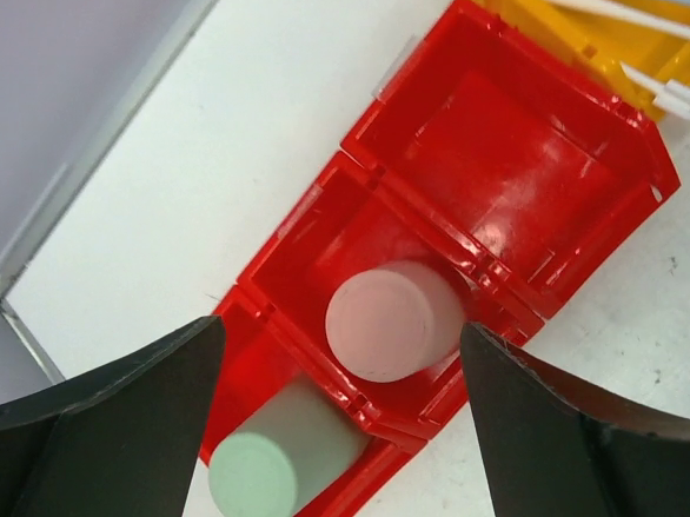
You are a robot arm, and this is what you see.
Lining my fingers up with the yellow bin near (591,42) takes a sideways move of 13.8 centimeters to the right.
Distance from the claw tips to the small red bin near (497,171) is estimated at 25.0 centimeters.
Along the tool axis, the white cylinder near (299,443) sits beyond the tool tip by 1.9 centimeters.
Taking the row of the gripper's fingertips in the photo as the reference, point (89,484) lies below it.
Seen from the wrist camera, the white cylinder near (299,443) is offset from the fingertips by 3.0 centimeters to the left.
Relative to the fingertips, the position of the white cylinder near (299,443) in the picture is lower.
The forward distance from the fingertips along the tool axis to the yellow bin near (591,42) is 19.2 centimeters.
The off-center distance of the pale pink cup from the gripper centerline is 2.6 centimeters to the right.
